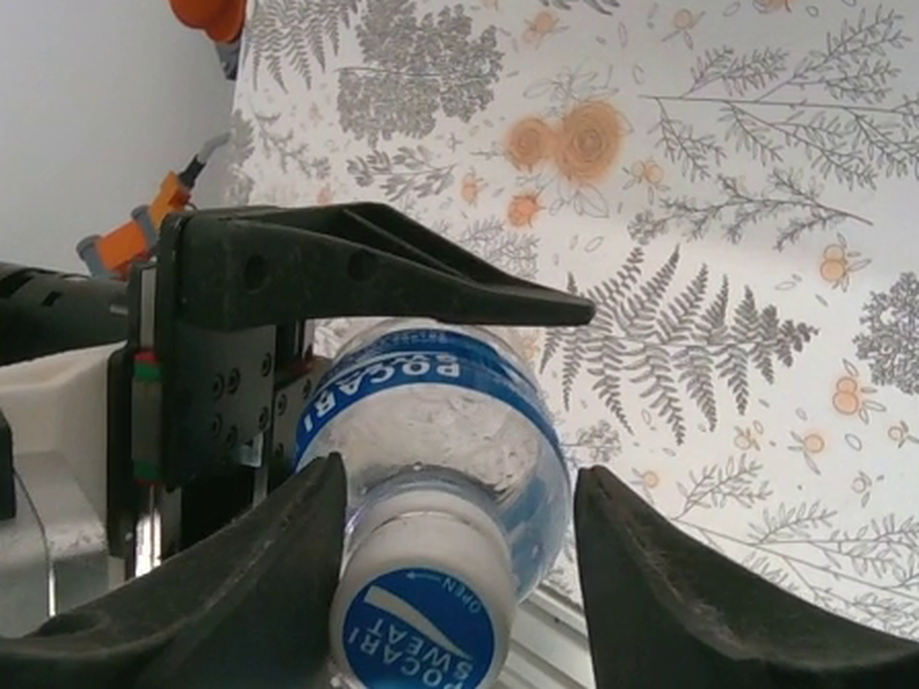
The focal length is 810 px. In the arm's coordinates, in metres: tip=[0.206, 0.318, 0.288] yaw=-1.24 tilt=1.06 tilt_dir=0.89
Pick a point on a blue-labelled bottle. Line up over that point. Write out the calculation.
Blue-labelled bottle: pixel (430, 408)
Where the gripper would land: (459, 477)
Error right in the image ≈ -0.015 m
Error up in the image ≈ 0.012 m
Image right, in the arm's axes = (cos(yaw), sin(yaw)) = (cos(-1.24), sin(-1.24)) = (0.325, -0.946)
Image up, in the arm's axes = (-sin(yaw), cos(yaw)) = (0.946, 0.325)
Move = error right × image right + error up × image up = -0.015 × (0.325, -0.946) + 0.012 × (0.946, 0.325) = (0.006, 0.018) m
Goal = tip + move = (0.206, 0.318) + (0.006, 0.018) = (0.212, 0.336) m
Length of the move = √(0.006² + 0.018²) = 0.019 m
Lined up before the move (within 0.02 m)? 0.019 < 0.02, so yes
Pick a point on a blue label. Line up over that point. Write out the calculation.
Blue label: pixel (416, 628)
Where the gripper would land: (459, 477)
Error right in the image ≈ 0.012 m, ignoring height (the point only appears left of the landing spot because of the viewpoint)
Error up in the image ≈ -0.019 m
Image right, in the arm's axes = (cos(yaw), sin(yaw)) = (cos(-1.24), sin(-1.24)) = (0.325, -0.946)
Image up, in the arm's axes = (-sin(yaw), cos(yaw)) = (0.946, 0.325)
Move = error right × image right + error up × image up = 0.012 × (0.325, -0.946) + (-0.019) × (0.946, 0.325) = (-0.014, -0.018) m
Goal = tip + move = (0.206, 0.318) + (-0.014, -0.018) = (0.192, 0.300) m
Length of the move = √((-0.014)² + (-0.018)²) = 0.023 m
Lined up before the move (within 0.02 m)? 0.023 ≥ 0.02, so no
